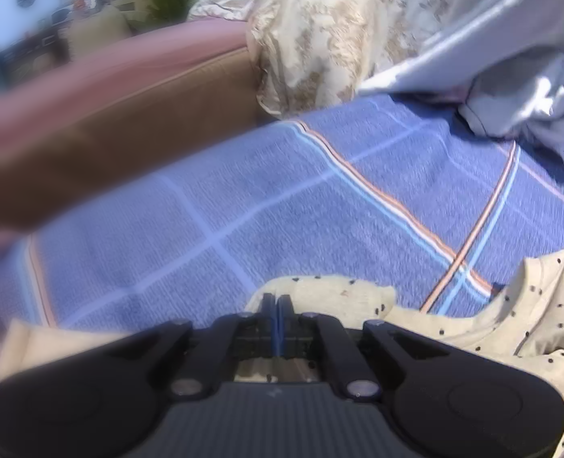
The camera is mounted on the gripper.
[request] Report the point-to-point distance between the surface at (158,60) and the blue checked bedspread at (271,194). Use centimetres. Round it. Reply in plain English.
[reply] The vector from the surface at (158,60) to the blue checked bedspread at (271,194) has a length of 63 cm.
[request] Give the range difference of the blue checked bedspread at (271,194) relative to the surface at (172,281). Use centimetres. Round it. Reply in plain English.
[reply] The additional distance from the camera to the blue checked bedspread at (271,194), beyond the surface at (172,281), is 6 cm.
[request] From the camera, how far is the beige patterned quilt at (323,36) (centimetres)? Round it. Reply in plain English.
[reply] The image puts the beige patterned quilt at (323,36) at a depth of 68 cm.
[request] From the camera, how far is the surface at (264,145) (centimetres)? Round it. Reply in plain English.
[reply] The image puts the surface at (264,145) at a depth of 31 cm.
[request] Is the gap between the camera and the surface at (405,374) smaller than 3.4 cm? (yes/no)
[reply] No.
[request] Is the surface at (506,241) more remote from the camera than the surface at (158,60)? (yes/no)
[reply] No.
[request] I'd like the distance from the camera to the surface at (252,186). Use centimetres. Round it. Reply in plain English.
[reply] The surface at (252,186) appears at a camera distance of 27 cm.
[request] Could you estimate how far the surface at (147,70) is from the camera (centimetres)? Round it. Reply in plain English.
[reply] The surface at (147,70) appears at a camera distance of 62 cm.
